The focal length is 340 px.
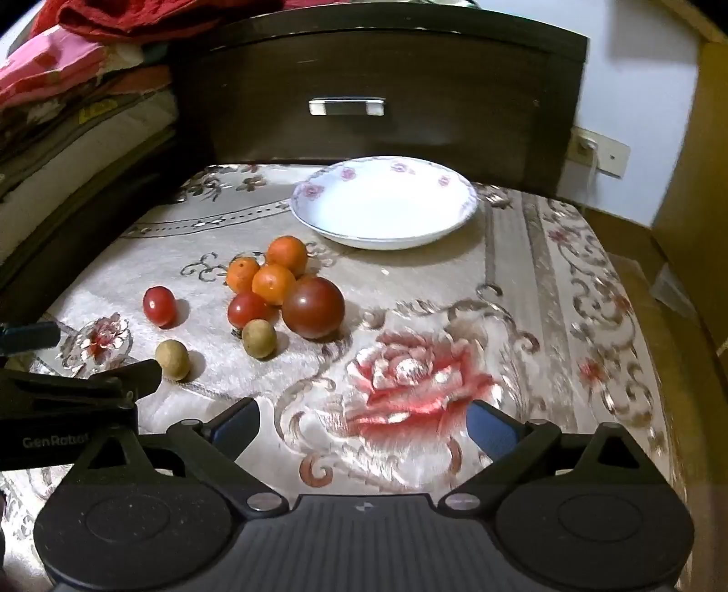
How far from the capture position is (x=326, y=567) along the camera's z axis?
4.0 centimetres

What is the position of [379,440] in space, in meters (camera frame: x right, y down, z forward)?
(0.007, 0.066, 0.176)

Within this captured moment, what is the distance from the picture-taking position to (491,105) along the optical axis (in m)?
0.304

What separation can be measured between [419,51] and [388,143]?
0.414ft

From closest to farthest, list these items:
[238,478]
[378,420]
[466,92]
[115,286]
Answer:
[238,478] → [378,420] → [115,286] → [466,92]

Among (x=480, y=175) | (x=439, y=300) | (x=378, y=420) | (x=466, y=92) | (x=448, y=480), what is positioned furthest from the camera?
(x=480, y=175)

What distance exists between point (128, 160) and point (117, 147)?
3.0 cm

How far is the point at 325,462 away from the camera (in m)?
0.169

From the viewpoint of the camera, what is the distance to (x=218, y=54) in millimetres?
311

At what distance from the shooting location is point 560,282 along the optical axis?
10.08 inches

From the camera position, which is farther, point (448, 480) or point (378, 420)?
point (378, 420)

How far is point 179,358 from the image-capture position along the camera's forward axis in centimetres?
19.7

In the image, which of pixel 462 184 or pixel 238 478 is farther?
pixel 462 184

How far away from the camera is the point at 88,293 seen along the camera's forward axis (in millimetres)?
265

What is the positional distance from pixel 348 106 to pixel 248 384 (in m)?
0.321

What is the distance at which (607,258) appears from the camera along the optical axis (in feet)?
0.925

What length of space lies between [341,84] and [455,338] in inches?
12.70

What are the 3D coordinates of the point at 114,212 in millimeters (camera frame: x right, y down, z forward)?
(-325, -139, 329)

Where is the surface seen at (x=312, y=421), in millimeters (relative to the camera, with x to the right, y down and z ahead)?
(-31, 58, 188)

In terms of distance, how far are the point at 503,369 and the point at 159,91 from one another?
55.1cm

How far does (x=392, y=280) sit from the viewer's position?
10.50 inches

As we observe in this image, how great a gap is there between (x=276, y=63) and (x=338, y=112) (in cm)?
11.0
